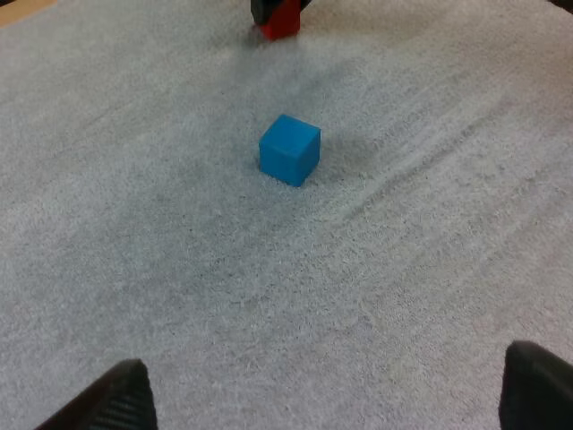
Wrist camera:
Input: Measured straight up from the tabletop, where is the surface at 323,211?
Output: 0 millimetres.
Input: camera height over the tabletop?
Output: 372 millimetres.
